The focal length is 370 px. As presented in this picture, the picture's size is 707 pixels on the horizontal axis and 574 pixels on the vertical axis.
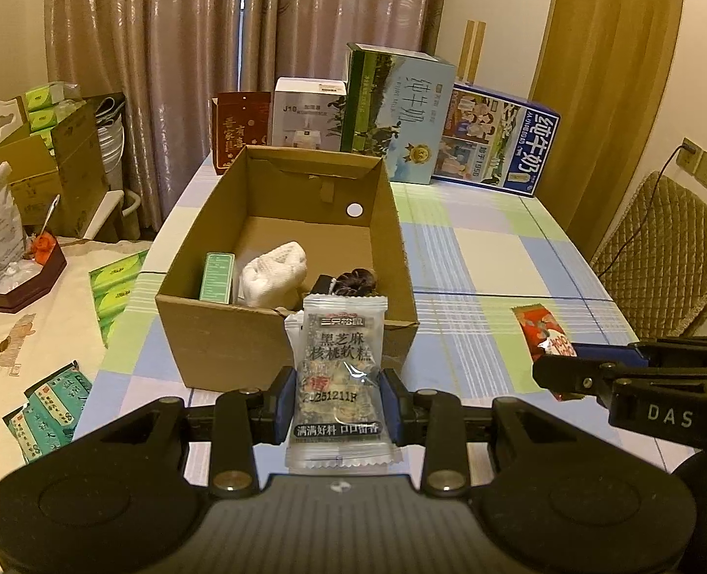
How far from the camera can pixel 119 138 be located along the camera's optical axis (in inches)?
48.04

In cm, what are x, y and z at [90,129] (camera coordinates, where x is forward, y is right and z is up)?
(98.1, -95.3, 57.9)

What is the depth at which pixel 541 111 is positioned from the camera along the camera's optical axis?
668 millimetres

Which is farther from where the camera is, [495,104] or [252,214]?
[495,104]

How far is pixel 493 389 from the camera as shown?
15.73 inches

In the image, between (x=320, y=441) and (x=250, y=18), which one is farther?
(x=250, y=18)

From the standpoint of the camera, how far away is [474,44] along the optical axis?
948mm

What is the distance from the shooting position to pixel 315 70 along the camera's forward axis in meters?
1.358

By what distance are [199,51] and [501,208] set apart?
1384 mm

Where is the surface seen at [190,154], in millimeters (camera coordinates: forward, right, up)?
(1545, -777, 640)

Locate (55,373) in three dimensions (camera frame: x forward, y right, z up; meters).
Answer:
(0.547, -0.608, -0.179)

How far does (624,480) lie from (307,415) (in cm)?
11.6

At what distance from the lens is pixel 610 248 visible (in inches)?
37.53

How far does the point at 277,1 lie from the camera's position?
111.3cm

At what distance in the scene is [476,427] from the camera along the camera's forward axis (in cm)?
9.2

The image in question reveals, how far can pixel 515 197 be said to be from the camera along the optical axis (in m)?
0.801

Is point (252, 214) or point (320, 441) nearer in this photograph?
point (320, 441)

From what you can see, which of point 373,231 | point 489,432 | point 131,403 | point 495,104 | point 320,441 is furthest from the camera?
point 495,104

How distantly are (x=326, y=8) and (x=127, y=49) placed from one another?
2.864 ft

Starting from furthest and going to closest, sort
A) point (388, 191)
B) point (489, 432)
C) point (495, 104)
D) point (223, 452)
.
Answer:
point (495, 104), point (388, 191), point (489, 432), point (223, 452)

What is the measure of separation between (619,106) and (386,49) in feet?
2.378

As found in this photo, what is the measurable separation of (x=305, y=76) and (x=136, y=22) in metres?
0.807

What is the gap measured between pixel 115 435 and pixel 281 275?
1.041ft
